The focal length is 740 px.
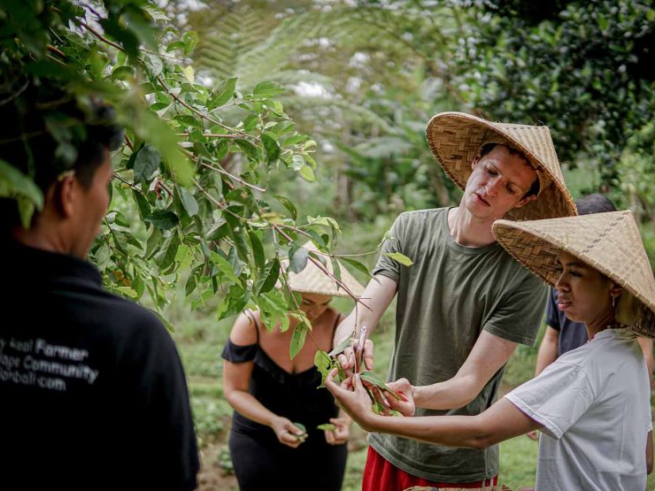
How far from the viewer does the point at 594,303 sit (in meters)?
1.83

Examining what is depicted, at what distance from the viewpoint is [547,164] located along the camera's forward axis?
2.20 metres

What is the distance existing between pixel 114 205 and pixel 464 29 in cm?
382

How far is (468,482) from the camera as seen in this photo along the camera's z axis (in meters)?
2.35

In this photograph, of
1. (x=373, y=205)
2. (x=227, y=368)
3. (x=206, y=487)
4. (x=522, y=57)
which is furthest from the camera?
(x=373, y=205)

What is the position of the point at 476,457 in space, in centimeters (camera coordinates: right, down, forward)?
(48, 68, 235)

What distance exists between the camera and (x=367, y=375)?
77.0 inches

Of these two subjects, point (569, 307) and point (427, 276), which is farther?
point (427, 276)

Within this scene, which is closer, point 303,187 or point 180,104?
point 180,104

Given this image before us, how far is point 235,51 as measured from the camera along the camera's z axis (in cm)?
704

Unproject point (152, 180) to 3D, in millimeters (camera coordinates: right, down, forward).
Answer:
(-420, -155, 1787)

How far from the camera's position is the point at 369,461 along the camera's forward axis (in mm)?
2558

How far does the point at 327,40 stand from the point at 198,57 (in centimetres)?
125

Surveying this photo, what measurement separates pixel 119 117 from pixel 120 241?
1.10 m

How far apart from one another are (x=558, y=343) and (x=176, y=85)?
2090 millimetres

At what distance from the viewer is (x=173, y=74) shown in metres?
1.92

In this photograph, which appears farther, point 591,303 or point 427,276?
point 427,276

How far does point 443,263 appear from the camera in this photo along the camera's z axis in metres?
2.41

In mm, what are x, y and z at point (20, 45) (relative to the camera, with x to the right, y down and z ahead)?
(-600, -391, 1458)

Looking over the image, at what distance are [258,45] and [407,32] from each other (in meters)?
1.52

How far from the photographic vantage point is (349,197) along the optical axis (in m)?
8.12

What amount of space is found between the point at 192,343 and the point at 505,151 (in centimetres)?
537

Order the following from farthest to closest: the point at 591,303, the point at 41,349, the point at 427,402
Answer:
1. the point at 427,402
2. the point at 591,303
3. the point at 41,349
